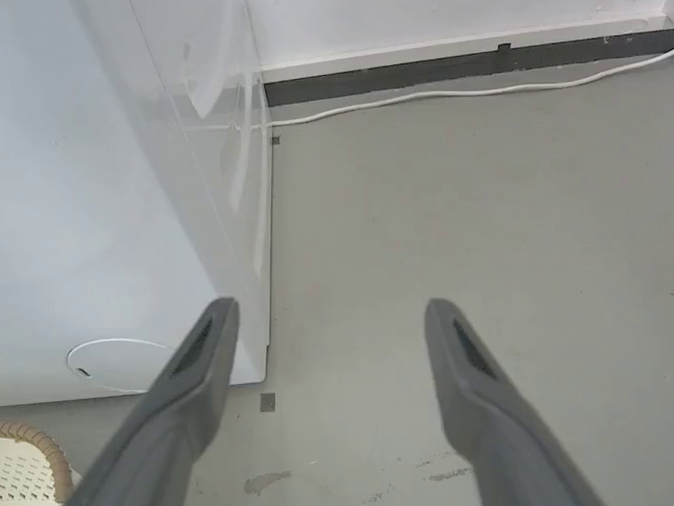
Query: delta depth the spot at pixel (336, 123) vs the spot at pixel (373, 457) in centimetres? Roughly is fine. Say it as you would aloud.
Result: thirty-four centimetres
